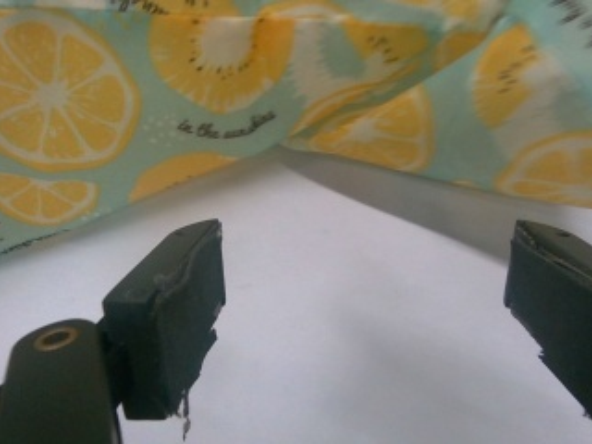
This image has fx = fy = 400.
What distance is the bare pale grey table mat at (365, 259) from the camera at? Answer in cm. 17.2 cm.
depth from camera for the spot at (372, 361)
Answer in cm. 15.2 cm.
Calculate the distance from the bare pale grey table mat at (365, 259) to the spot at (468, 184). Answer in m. 0.064 m.
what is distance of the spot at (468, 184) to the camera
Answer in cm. 18.5 cm.
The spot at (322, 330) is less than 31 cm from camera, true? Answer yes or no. Yes.
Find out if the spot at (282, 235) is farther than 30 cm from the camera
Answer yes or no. No.
